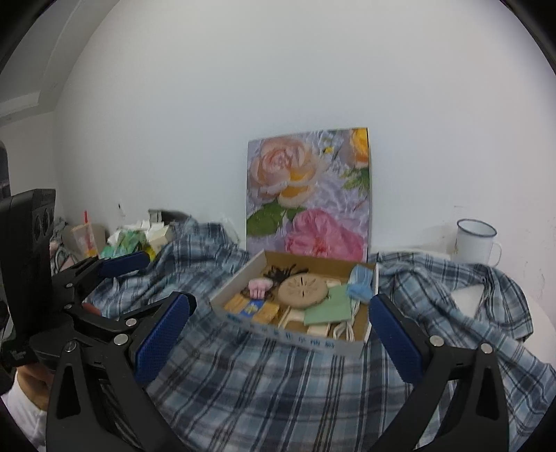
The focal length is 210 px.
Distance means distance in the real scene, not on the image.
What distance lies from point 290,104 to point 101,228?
1.442 metres

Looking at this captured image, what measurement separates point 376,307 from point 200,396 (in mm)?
240

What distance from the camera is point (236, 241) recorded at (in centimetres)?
65.8

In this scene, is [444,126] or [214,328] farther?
[444,126]

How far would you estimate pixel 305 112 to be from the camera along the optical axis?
1.553ft

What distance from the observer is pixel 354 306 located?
0.309 metres

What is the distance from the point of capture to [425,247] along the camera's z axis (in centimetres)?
46.5

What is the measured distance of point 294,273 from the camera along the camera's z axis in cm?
43.2

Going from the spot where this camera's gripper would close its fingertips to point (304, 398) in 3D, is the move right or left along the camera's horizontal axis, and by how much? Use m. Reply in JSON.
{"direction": "right", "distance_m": 0.030}

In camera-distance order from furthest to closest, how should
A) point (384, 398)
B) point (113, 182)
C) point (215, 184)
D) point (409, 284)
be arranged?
1. point (113, 182)
2. point (215, 184)
3. point (409, 284)
4. point (384, 398)

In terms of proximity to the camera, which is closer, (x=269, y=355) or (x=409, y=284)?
(x=269, y=355)

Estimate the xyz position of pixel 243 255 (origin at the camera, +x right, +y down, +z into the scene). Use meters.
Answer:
(-0.080, 0.055, 0.500)

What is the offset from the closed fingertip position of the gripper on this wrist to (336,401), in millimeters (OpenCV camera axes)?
(65, 152, 47)

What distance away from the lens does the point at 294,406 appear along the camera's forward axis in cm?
18.0

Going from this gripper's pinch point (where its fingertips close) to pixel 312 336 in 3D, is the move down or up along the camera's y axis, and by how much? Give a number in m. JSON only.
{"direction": "down", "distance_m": 0.092}

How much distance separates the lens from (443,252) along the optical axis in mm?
444

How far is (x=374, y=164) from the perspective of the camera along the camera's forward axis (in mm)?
459

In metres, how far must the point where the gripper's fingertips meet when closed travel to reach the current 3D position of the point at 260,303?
0.224

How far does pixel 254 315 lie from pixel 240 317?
0.027 meters

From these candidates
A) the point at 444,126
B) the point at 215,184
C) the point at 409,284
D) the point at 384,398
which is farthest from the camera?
the point at 215,184

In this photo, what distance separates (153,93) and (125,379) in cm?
94.5

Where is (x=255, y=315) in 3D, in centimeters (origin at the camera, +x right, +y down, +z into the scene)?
(-3.3, 12.7, 31.1)

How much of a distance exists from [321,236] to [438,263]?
26.1 centimetres

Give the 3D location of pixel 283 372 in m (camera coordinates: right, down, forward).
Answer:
(0.008, 0.177, 0.229)

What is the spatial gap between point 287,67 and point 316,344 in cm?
60.9

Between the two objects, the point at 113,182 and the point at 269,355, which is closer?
the point at 269,355

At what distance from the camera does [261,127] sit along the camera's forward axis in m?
0.527
